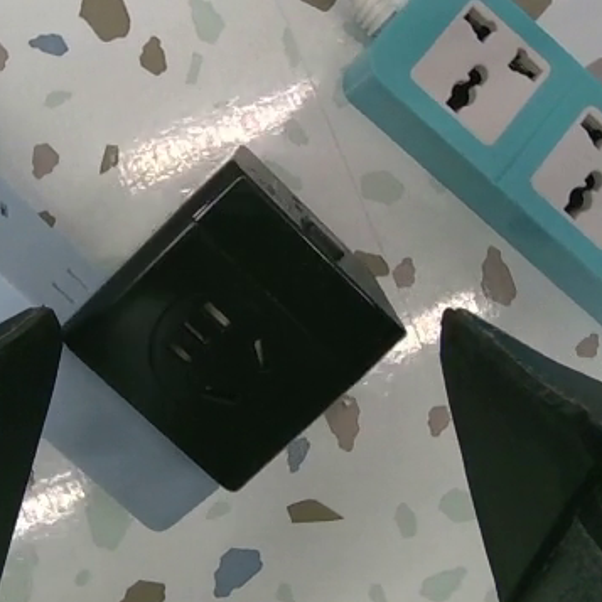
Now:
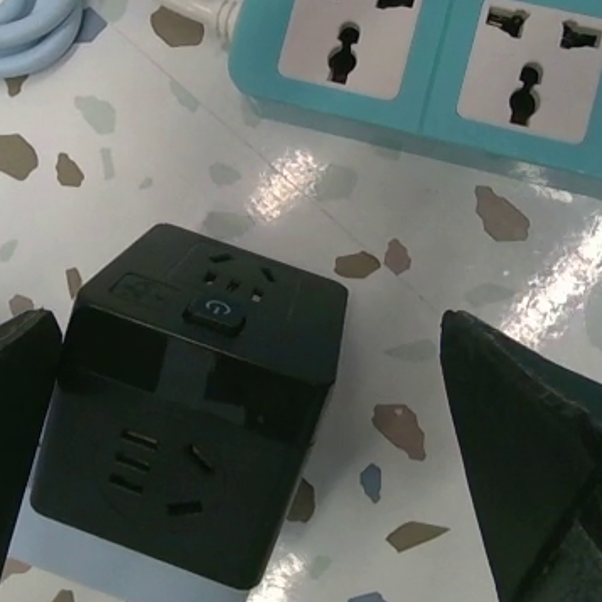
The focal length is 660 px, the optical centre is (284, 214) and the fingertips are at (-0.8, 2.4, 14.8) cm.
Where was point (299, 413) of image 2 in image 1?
[363, 348]
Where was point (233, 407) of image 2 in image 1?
[311, 319]
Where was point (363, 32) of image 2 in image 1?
[488, 80]
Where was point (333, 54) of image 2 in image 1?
[458, 84]
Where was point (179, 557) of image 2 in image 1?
[186, 442]
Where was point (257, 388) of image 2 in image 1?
[337, 312]
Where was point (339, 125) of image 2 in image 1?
[421, 143]
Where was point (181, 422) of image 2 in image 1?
[259, 314]
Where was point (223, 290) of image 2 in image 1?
[314, 222]
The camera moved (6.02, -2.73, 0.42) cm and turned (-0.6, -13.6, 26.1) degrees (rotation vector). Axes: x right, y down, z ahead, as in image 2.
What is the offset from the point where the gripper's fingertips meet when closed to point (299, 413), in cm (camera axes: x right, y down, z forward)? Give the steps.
Match in image 1: (363, 348)
Lens distortion: small
Without the rotation = (363, 348) rotated by (0.6, 13.6, -26.1) degrees = (578, 262)
Shift in x = 578 - 299 = 279 px
Pixels from centre = 578 - 284 = 294 px
Depth = (focal length × move right - pixels from centre × move ahead) / shift = (660 × 6.02 - 294 × 0.42) / 279 = (3973.2 - 123.48) / 279 = 3849.72 / 279 = 13.8 cm
Right of the camera = (x - centre x) × depth / focal length = (299 - 284) × 13.8 / 660 = 0.3 cm
Down from the camera = (y - centre y) × depth / focal length = (413 - 214) × 13.8 / 660 = 4.2 cm
From the fingertips = (right, down, depth) - fingertips = (0.3, 4.2, 13.8) - (-0.8, 2.4, 14.8) = (1.1, 1.8, -1.0) cm
Is that point where the fingertips would close? yes
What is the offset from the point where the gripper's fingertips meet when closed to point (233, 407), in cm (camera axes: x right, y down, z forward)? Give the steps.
Match in image 1: (311, 319)
Lens distortion: small
Without the rotation = (311, 319) rotated by (0.6, 13.6, -26.1) degrees = (512, 257)
Shift in x = 512 - 233 = 279 px
Pixels from centre = 512 - 284 = 228 px
Depth = (focal length × move right - pixels from centre × move ahead) / shift = (660 × 6.02 - 228 × 0.42) / 279 = (3973.2 - 95.76) / 279 = 3877.44 / 279 = 13.9 cm
Right of the camera = (x - centre x) × depth / focal length = (233 - 284) × 13.9 / 660 = -1.1 cm
Down from the camera = (y - centre y) × depth / focal length = (407 - 214) × 13.9 / 660 = 4.1 cm
From the fingertips = (right, down, depth) - fingertips = (-1.1, 4.1, 13.9) - (-0.8, 2.4, 14.8) = (-0.3, 1.7, -0.9) cm
Is that point where the fingertips would close? yes
